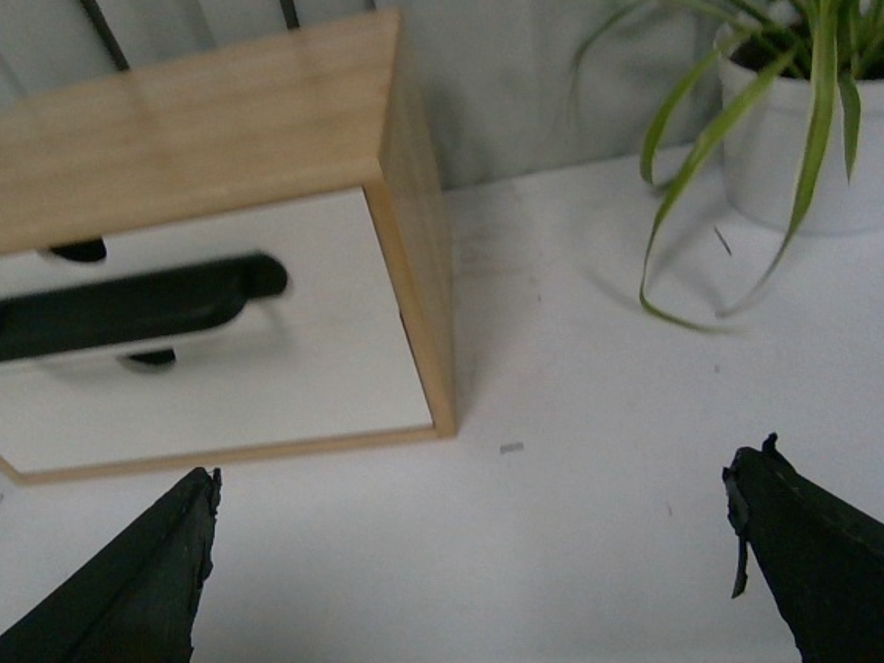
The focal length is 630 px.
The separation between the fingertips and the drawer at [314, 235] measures 22.9 cm.
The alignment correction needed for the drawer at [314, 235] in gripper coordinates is 4.9 cm to the left and 4.6 cm down.
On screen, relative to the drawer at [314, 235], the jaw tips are lower.
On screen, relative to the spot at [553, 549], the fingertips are higher.
